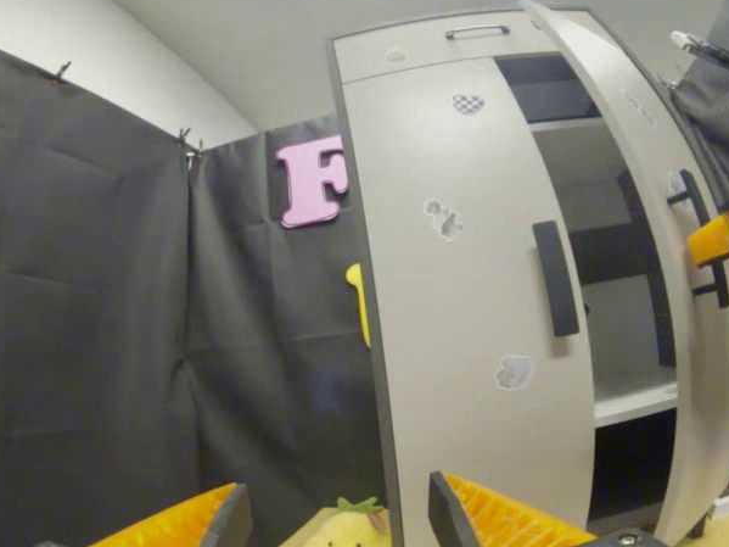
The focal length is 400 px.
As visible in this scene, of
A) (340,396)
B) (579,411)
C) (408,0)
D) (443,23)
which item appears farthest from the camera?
(408,0)

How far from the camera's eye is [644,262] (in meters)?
0.663

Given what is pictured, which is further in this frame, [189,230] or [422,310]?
[189,230]

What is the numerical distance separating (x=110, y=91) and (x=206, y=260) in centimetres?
108.2

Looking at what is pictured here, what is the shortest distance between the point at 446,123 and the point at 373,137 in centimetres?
11.1

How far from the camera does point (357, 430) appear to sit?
993mm

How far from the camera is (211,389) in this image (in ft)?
3.408

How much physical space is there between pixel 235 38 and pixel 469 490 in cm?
257.5

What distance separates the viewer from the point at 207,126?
206.3 cm

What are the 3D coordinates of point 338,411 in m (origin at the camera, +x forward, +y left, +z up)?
(1.010, 0.066, -0.431)

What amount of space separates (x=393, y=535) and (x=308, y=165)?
1.151 metres

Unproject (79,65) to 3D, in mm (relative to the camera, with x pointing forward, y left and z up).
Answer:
(1074, 1154, 1020)

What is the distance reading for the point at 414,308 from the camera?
1.584 feet

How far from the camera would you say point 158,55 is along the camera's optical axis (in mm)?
1650

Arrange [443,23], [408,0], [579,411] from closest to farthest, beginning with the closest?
1. [579,411]
2. [443,23]
3. [408,0]

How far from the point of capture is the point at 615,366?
649 mm

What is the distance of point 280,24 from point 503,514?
2503 mm

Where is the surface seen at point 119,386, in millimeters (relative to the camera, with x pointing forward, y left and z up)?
(769, 588, -309)

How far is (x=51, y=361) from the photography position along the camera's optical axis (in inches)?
24.44

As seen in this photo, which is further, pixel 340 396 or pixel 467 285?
pixel 340 396

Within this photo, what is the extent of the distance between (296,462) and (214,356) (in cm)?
43.0

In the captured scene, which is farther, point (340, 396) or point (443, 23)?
point (340, 396)

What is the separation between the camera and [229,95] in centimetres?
242.4
